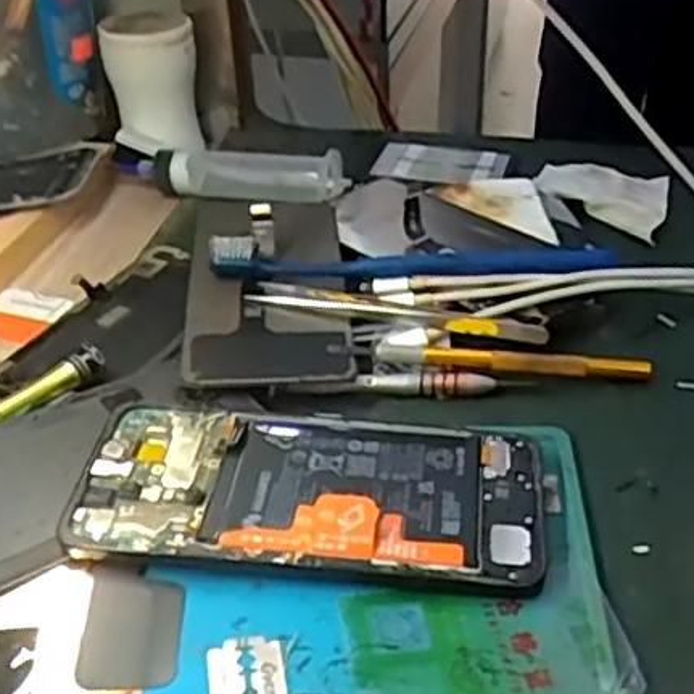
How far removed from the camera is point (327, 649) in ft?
0.930

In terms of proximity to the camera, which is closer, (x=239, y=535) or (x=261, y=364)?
(x=239, y=535)

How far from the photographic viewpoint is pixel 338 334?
405 millimetres

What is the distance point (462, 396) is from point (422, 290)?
6.6 centimetres

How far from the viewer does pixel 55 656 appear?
28.0 centimetres

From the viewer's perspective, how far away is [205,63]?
0.625 meters

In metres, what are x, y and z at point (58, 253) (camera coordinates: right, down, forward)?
(-0.156, -0.050, 0.513)

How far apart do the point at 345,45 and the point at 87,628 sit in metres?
0.397

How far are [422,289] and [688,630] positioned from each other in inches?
7.91

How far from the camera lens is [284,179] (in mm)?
534

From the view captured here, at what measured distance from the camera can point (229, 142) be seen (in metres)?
0.623

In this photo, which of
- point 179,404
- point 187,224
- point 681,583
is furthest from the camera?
point 187,224

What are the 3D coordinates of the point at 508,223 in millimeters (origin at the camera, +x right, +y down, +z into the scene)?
(85, -65, 489)

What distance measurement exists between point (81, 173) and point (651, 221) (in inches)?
12.28

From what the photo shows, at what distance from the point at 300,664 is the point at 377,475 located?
75 mm

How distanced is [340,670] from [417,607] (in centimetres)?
3.3

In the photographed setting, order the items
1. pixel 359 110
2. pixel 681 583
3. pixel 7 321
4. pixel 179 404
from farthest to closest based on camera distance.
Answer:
pixel 359 110
pixel 7 321
pixel 179 404
pixel 681 583

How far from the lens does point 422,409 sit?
382 millimetres

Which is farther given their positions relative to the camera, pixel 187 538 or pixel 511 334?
pixel 511 334

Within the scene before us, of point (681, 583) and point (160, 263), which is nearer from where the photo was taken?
point (681, 583)

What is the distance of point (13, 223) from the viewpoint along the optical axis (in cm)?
49.1

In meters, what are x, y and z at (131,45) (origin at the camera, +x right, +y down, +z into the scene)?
(-0.122, -0.170, 0.541)

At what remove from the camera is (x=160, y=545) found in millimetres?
305
